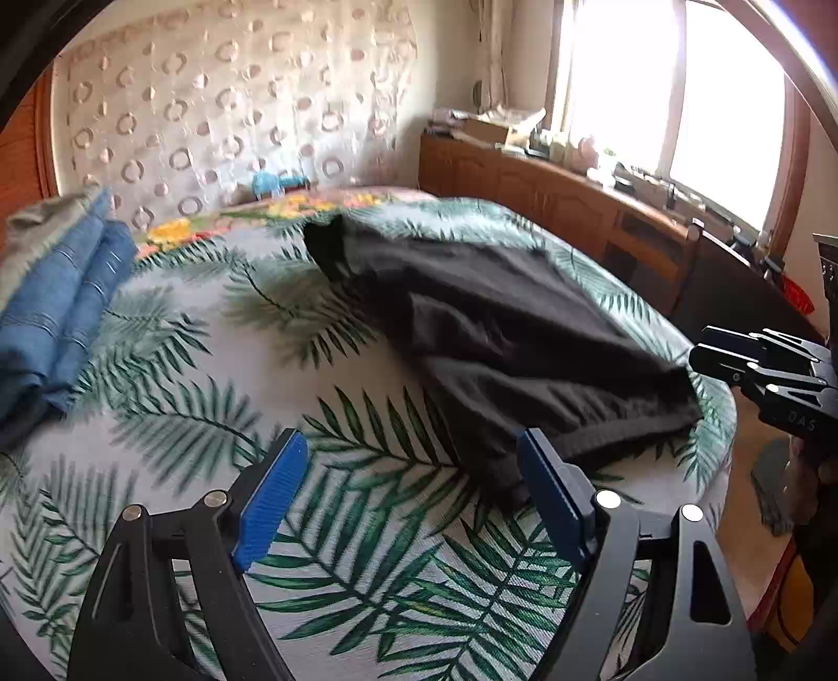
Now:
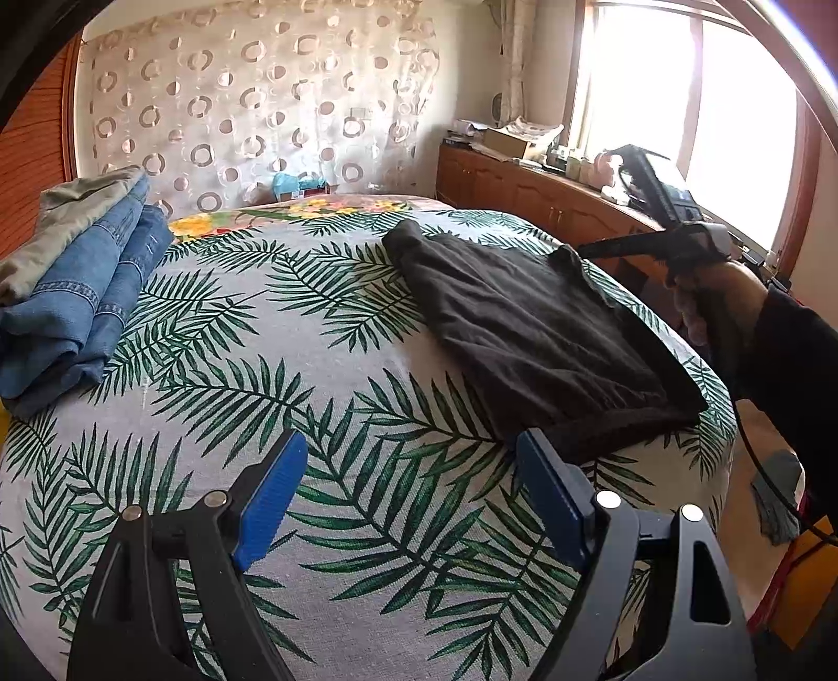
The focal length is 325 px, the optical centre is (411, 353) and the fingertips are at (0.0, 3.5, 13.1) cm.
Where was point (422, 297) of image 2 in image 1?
[383, 302]
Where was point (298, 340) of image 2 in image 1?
[249, 358]
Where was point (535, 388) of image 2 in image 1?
[501, 405]
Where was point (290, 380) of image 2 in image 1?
[239, 404]
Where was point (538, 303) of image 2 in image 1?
[511, 302]
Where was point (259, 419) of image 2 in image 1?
[208, 448]
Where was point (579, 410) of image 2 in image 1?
[552, 427]
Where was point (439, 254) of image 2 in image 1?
[401, 252]
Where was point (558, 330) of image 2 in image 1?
[532, 332]
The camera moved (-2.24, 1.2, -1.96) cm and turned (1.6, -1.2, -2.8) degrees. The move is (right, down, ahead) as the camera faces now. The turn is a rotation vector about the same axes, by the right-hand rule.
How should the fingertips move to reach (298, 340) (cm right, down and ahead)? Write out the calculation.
Match in image 1: (249, 358)
Lens distortion: too large to triangulate
Depth: about 20.6 cm
Right of the camera: about -7.5 cm
Down from the camera: about -0.8 cm
From the fingertips = (right, down, depth) - fingertips = (-7.5, -0.8, 20.6) - (0.0, 3.5, 13.1) = (-7.5, -4.3, 7.5) cm
If I closed now, would that point be between the fingertips? no
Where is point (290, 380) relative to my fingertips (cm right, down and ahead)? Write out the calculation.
Match in image 1: (239, 404)
Lens distortion: too large to triangulate
Depth: about 18.1 cm
Right of the camera: about -7.0 cm
Down from the camera: about 1.6 cm
From the fingertips = (right, down, depth) - fingertips = (-7.0, 1.6, 18.1) - (0.0, 3.5, 13.1) = (-7.0, -1.9, 5.0) cm
If I closed now, would that point be between the fingertips? no
